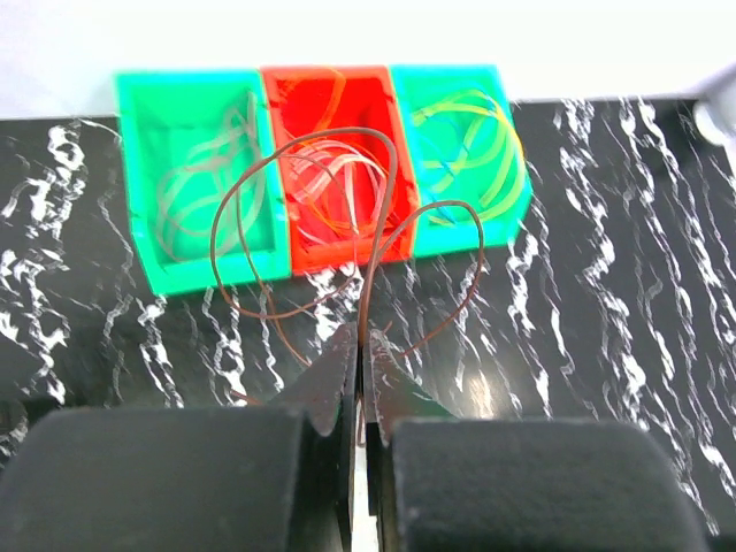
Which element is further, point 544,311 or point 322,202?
point 544,311

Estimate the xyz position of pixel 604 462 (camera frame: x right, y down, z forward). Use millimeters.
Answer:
(17, 13, 32)

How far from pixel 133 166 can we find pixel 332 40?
198 millimetres

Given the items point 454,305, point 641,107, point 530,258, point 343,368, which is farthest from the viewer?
point 641,107

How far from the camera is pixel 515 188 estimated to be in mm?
447

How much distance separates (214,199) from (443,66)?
26.5cm

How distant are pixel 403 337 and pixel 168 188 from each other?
0.904ft

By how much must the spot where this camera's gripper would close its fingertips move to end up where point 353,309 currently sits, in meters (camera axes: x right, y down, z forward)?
(-0.014, 0.011, 0.310)

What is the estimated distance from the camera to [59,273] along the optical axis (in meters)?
0.399

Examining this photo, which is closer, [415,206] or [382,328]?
[415,206]

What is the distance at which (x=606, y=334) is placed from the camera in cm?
52.7

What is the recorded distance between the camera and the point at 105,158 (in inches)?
16.81

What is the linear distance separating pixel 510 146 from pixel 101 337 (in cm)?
42.6

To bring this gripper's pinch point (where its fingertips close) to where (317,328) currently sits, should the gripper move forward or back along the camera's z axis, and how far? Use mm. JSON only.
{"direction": "forward", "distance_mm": 298}

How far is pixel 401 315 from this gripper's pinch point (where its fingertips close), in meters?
0.324

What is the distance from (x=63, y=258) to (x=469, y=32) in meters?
0.424

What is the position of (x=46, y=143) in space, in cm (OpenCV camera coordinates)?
(-30.4, -12.9, 41.7)

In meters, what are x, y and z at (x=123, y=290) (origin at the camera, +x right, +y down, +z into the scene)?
(-0.226, 0.009, 0.410)

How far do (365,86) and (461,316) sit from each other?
10.11 inches

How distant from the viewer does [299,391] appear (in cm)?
8.8

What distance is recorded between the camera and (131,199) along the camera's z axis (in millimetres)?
352

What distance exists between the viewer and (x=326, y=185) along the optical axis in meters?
0.468

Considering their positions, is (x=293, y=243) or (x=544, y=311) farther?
(x=544, y=311)

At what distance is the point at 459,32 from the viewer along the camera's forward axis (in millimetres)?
407

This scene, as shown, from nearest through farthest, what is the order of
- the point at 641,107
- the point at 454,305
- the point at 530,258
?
the point at 454,305
the point at 530,258
the point at 641,107

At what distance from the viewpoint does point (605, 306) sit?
534 mm

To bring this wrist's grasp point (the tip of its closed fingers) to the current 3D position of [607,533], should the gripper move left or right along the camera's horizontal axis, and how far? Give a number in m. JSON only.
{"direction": "right", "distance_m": 0.017}
